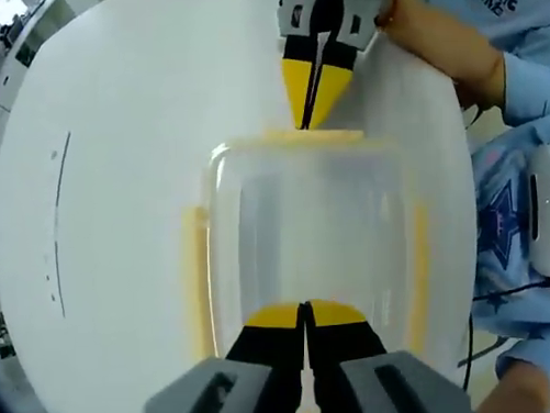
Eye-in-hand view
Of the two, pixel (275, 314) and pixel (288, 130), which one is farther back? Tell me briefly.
Pixel (288, 130), by depth.
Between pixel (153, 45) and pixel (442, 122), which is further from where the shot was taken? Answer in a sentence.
Pixel (153, 45) is farther.
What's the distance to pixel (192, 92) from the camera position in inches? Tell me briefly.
Looks like 9.0 inches.
